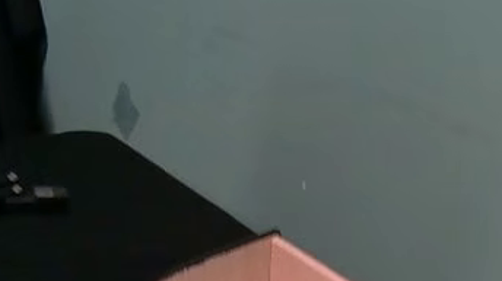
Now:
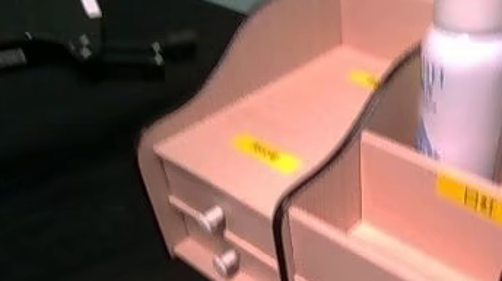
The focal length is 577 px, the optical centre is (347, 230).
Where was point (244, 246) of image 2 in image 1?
out of view
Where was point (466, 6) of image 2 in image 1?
out of view
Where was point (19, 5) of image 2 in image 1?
out of view
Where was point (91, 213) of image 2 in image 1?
out of view
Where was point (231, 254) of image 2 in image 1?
out of view
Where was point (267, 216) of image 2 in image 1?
out of view
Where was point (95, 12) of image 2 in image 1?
out of view
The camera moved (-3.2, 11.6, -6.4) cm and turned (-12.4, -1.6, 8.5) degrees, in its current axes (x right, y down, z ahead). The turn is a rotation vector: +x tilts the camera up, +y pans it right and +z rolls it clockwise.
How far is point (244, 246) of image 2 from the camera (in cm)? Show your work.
Same point in image 1: out of view, so can't triangulate
Estimated depth ~ 32.6 cm
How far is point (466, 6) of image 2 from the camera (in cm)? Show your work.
Same point in image 1: out of view, so can't triangulate
Estimated depth ~ 23.7 cm
